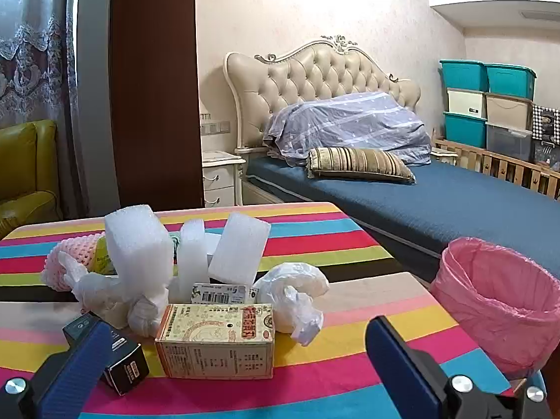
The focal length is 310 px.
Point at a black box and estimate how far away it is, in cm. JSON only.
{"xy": [125, 371], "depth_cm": 23.2}
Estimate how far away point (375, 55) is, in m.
2.33
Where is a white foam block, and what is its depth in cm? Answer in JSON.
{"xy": [238, 254], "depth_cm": 34.8}
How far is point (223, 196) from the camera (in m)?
1.90
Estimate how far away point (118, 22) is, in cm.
68.7
